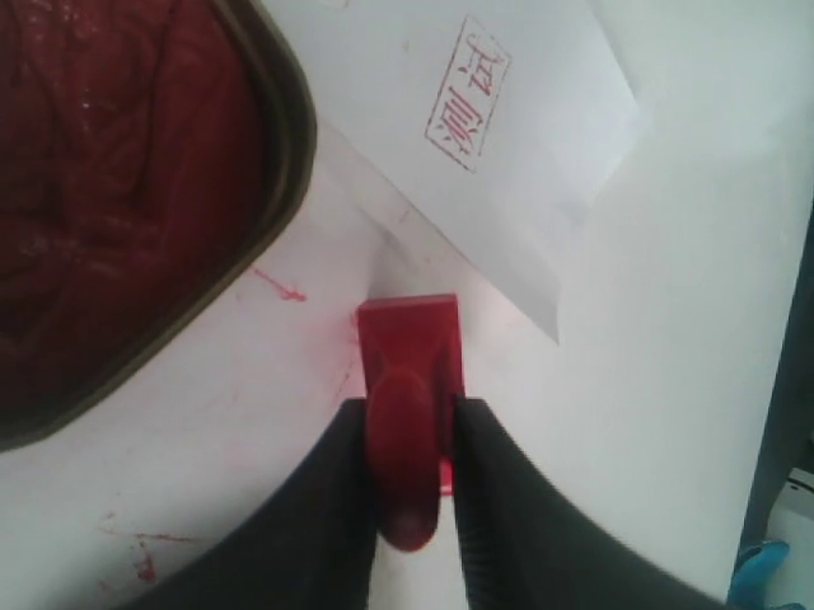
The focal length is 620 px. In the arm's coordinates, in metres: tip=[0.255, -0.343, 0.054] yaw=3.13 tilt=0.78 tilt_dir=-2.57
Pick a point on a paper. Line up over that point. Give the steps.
Paper: pixel (509, 167)
Where the gripper would land: (336, 422)
Error right in the picture ≈ 0.057 m
Error up in the picture ≈ 0.065 m
Picture right, in the arm's axes = (cos(yaw), sin(yaw)) = (cos(3.13), sin(3.13)) = (-1.000, 0.012)
Picture up, in the arm's axes = (-sin(yaw), cos(yaw)) = (-0.012, -1.000)
Move = error right × picture right + error up × picture up = 0.057 × (-1.000, 0.012) + 0.065 × (-0.012, -1.000) = (-0.058, -0.064) m
Goal = tip + move = (0.255, -0.343) + (-0.058, -0.064) = (0.197, -0.407) m
Length of the move = √((-0.058)² + (-0.064)²) = 0.086 m
Lined up to begin with (within 0.02 m)? 0.086 ≥ 0.02, so no
